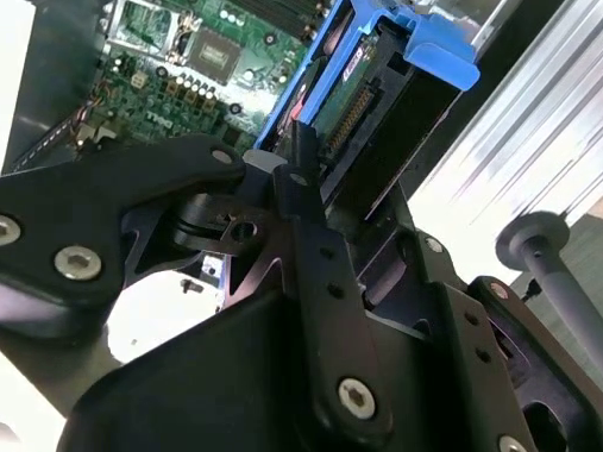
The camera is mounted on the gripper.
The disk seen at (377,81) is how far from the spot at (542,383) (cm)? Tell me briefly. That's roughly 8.4 cm.
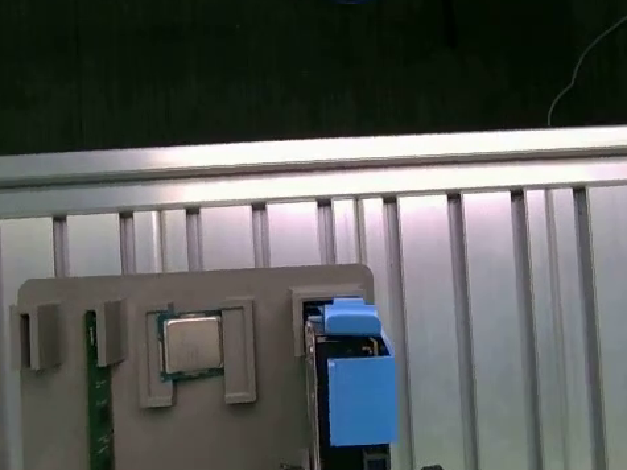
The disk seen at (351,383) is how far from the green memory stick seen at (102,444) (cm)? Tell me briefly. That's roughly 19.6 cm.
